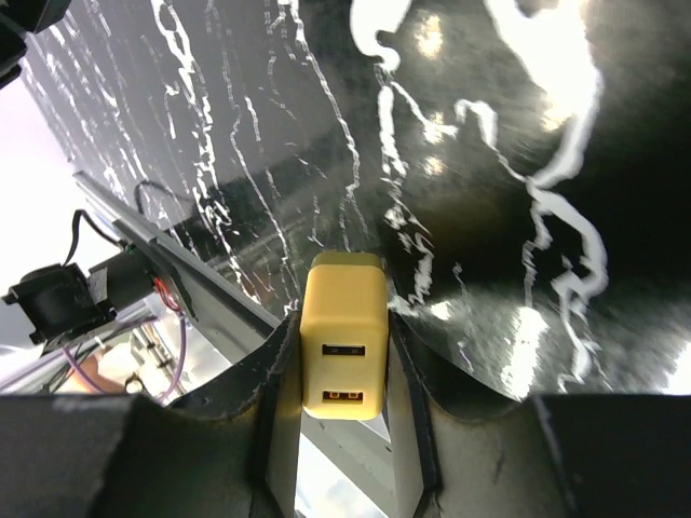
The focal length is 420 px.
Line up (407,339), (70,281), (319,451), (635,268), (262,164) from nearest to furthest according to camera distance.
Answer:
(635,268)
(407,339)
(262,164)
(319,451)
(70,281)

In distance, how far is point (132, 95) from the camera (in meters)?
0.28

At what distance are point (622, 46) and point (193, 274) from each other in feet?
1.33

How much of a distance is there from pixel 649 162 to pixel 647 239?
0.65 inches

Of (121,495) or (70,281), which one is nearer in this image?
(121,495)

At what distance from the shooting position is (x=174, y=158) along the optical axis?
27.5cm

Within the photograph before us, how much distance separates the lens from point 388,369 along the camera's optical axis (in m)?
0.10

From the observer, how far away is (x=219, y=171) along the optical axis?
0.762 ft

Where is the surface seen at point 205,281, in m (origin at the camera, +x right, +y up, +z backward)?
(-0.140, -0.017, -0.409)

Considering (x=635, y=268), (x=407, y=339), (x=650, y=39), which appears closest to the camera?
(x=650, y=39)

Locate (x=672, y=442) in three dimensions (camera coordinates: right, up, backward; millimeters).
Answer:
(24, -14, -32)

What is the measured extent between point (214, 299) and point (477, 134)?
0.34 meters

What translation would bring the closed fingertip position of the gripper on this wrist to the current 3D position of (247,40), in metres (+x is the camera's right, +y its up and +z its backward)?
(-0.035, 0.100, -0.002)

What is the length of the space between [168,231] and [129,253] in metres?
0.15

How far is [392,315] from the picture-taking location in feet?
0.43

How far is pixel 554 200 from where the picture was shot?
9.7cm

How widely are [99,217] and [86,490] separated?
77.0 centimetres

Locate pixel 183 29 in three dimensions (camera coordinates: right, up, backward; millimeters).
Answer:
(-72, 101, -181)

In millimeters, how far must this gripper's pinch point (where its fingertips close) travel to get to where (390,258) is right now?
28

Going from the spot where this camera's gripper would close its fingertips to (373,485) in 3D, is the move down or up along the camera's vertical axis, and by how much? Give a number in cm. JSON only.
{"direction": "down", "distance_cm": 14.8}

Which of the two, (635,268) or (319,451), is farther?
(319,451)

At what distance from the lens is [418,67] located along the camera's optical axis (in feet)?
0.34

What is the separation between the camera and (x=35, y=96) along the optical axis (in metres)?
0.57

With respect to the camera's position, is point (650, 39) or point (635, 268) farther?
point (635, 268)

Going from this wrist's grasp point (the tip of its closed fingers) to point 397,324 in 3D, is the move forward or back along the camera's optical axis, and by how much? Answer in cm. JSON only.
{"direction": "back", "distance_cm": 2.4}

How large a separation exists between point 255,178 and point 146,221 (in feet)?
0.99

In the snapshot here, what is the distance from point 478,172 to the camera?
0.355ft
